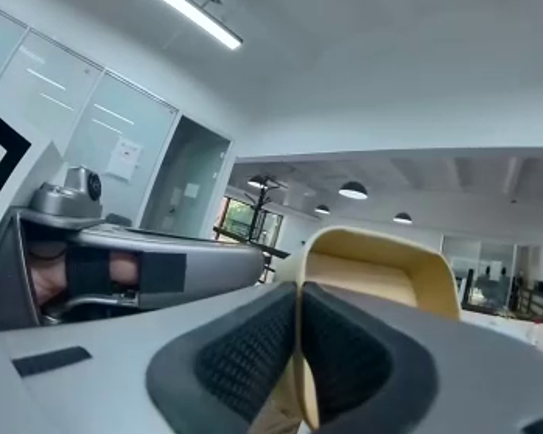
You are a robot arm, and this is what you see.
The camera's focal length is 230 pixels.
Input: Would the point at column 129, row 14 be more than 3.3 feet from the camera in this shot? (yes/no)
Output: yes
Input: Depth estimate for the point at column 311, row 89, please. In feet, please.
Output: 9.0 feet
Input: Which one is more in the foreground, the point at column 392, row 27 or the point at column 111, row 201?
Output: the point at column 392, row 27
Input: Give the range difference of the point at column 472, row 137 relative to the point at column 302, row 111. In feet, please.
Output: -4.8 feet
